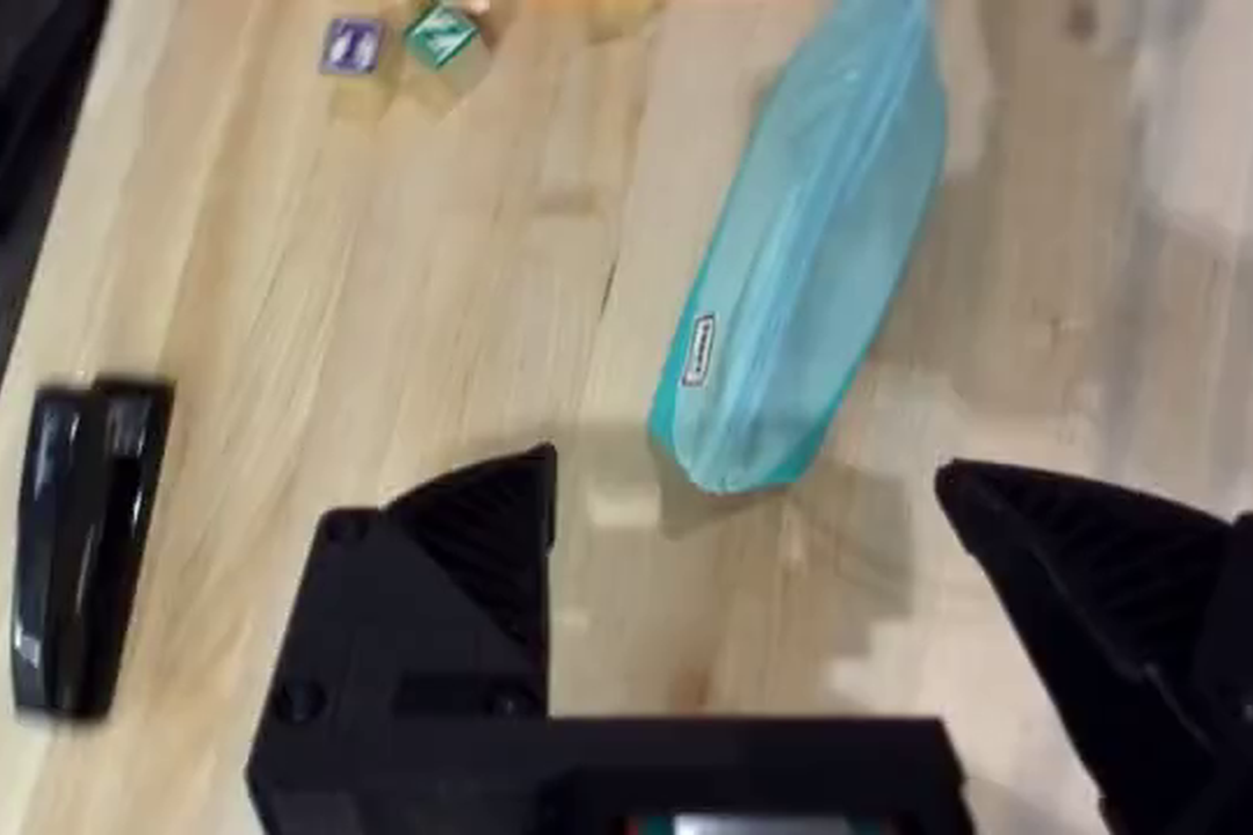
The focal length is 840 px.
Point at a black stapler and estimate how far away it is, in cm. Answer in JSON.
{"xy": [87, 539], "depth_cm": 41.3}
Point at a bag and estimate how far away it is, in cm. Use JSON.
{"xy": [808, 256], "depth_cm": 32.1}
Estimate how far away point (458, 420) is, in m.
0.43
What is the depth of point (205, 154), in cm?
46.5
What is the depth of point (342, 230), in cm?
44.9
